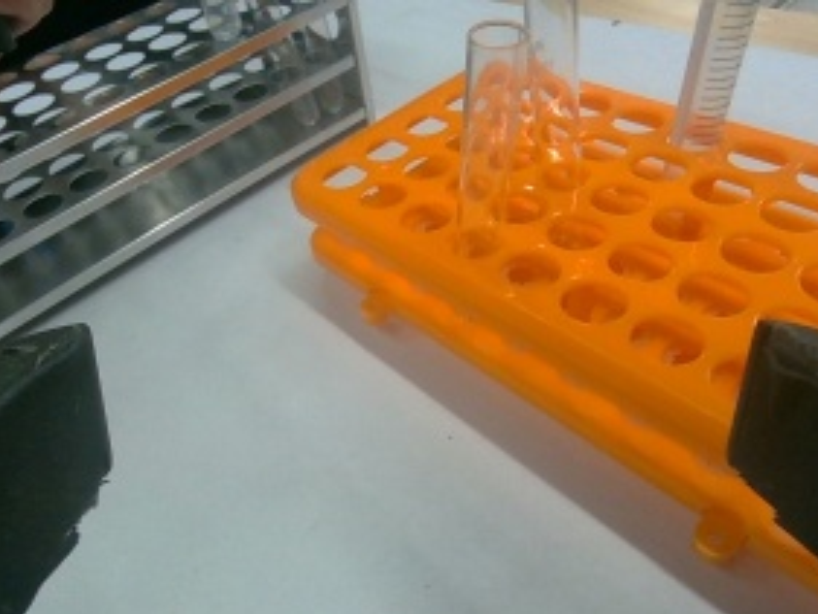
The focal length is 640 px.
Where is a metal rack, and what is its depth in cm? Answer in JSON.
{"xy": [91, 161], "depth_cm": 29.5}
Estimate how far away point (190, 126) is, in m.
0.30
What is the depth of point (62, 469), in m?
0.08
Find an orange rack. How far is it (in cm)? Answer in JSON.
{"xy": [656, 274], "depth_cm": 18.6}
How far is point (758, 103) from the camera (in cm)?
31.7
